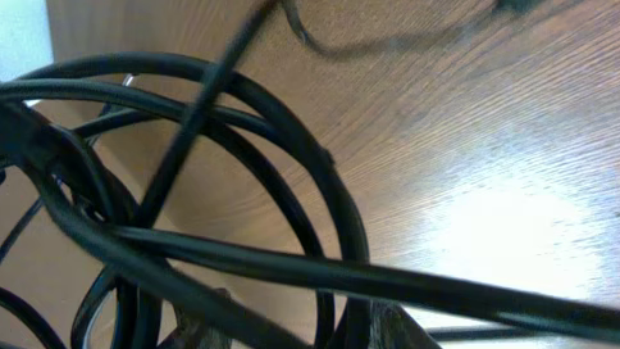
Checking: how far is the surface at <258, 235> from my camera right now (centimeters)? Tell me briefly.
59.2 centimetres.

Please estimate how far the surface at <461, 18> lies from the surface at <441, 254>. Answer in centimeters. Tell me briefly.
Around 20.6 centimetres, point to point.

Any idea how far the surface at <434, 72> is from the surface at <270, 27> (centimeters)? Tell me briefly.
Roughly 13.5 centimetres in a straight line.

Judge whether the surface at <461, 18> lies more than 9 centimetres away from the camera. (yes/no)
yes

